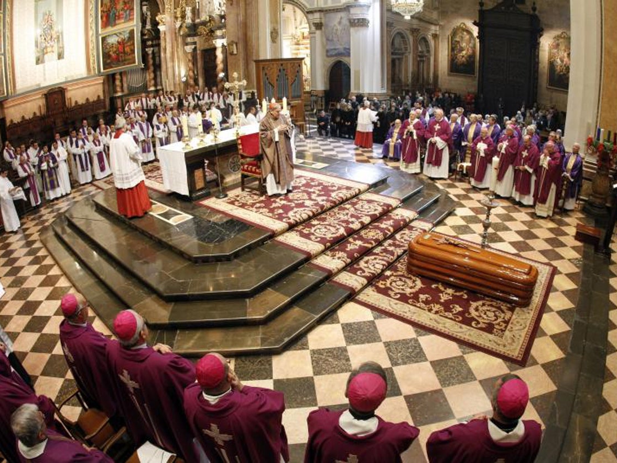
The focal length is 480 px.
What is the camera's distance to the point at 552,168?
918 cm

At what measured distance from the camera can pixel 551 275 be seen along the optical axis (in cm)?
721

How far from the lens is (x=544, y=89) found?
18.4 meters

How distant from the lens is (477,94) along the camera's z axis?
2054 centimetres

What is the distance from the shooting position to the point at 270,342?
18.7 feet

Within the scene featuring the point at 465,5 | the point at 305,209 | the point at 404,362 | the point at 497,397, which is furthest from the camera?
the point at 465,5

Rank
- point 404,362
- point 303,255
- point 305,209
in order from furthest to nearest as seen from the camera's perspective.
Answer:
point 305,209, point 303,255, point 404,362

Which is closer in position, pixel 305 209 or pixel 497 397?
pixel 497 397

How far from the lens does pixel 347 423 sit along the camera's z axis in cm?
267

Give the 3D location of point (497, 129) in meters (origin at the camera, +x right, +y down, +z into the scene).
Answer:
(4.25, -2.28, 10.85)

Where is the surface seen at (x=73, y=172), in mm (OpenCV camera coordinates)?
(-6382, -1594, 13140)

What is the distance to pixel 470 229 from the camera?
348 inches

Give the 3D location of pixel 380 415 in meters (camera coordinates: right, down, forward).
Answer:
(0.71, 1.79, 4.72)

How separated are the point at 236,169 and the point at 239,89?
8.31 metres

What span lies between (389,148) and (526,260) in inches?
252

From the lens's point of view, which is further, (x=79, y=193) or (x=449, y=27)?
(x=449, y=27)

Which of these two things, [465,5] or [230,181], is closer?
[230,181]

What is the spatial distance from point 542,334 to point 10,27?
10.7 m

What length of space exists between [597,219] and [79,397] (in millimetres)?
9084

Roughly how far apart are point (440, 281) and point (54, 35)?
32.5ft

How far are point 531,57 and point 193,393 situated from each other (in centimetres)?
1922

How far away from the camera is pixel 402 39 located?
2295 cm

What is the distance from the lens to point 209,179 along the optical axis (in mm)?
9940
